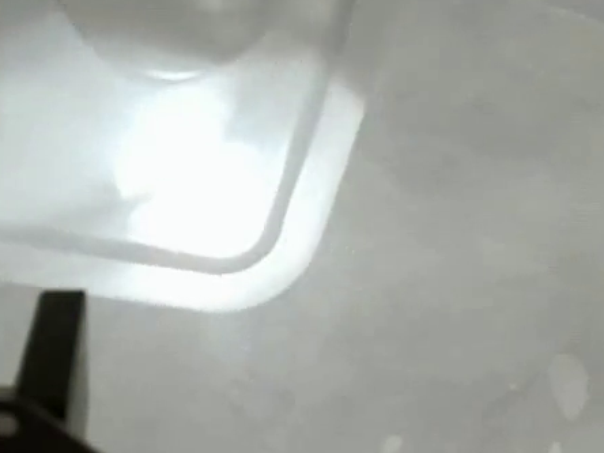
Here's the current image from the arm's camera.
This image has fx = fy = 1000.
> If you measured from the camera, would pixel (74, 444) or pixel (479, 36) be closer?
Pixel (74, 444).
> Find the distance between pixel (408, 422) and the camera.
31.0 centimetres.
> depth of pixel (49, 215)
24.2 centimetres.
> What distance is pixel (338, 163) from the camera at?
25.7 centimetres.
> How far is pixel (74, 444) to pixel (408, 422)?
21.2 centimetres.
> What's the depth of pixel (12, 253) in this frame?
23.4 centimetres.
